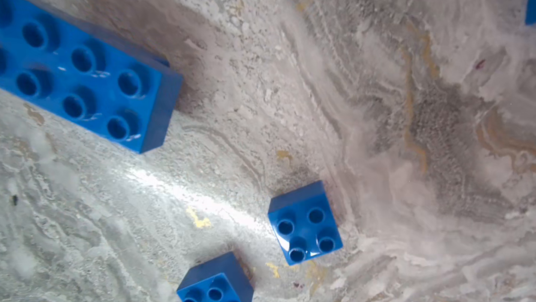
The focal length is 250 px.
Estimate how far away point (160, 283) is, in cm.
16.6
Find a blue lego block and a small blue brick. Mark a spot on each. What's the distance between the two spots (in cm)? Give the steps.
Blue lego block: at (79, 72), depth ≈ 8.7 cm
Small blue brick: at (301, 218), depth ≈ 12.8 cm
Difference across the image ≈ 9.4 cm
Depth difference = 12.8 - 8.7 = 4.1 cm
Straight-line distance = sqrt(difference across the image^2 + depth difference^2) = sqrt(9.4^2 + 4.1^2) = 10.3 cm
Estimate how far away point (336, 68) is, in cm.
12.6
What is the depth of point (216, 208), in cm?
14.9
